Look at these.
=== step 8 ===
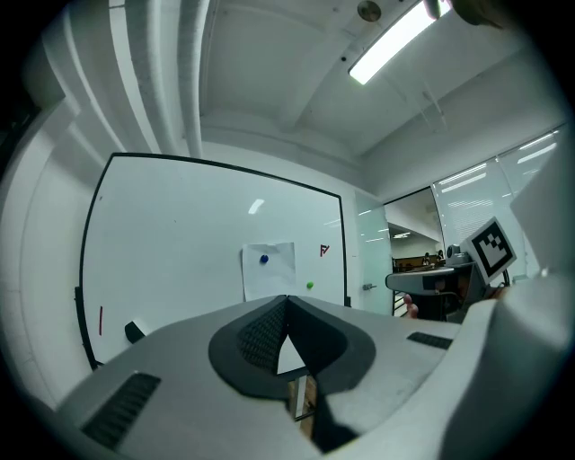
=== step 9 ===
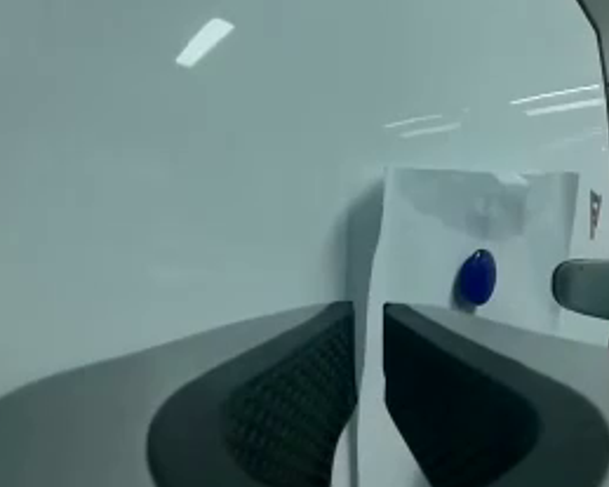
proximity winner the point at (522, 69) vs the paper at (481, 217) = the paper at (481, 217)
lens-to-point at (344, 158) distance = 126 mm
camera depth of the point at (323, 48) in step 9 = 115 mm
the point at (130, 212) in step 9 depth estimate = 91 mm
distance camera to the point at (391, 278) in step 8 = 169 mm
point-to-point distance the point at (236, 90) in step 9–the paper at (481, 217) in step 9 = 145 mm
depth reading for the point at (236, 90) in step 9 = 101 mm
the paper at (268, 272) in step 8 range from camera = 501 mm
